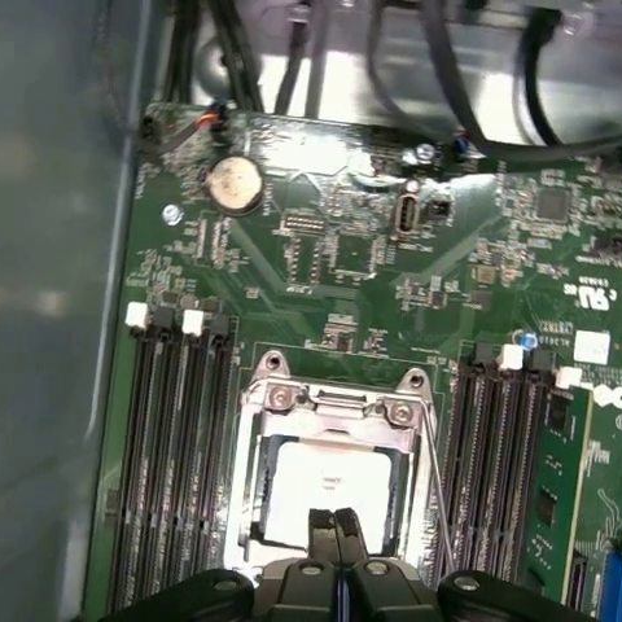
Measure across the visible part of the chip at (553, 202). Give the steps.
Real size ≈ 1.3 cm
Edges: (551, 221), (555, 189)
Apparent size = √((555 - 551)² + (221 - 189)²) = 32 px
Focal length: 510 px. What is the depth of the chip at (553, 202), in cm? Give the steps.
Depth = focal length × real size / apparent size = 510 × 1.3 / 32 = 20.7 cm
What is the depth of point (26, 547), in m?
0.159
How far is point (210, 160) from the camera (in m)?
0.200
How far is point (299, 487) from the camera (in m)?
0.191
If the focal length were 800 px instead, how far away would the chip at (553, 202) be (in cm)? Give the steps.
Depth = focal length × real size / apparent size = 800 × 1.3 / 32 = 32.5 cm
